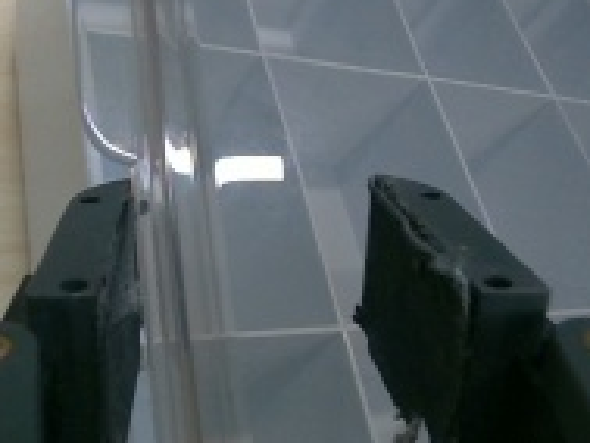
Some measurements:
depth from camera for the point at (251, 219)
I'd estimate 218 mm.
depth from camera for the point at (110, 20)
I'd estimate 134 mm.
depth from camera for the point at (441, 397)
I'd estimate 84 mm.
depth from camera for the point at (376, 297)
I'd estimate 101 mm.
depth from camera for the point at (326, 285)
I'd estimate 228 mm.
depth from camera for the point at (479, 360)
I'd estimate 78 mm.
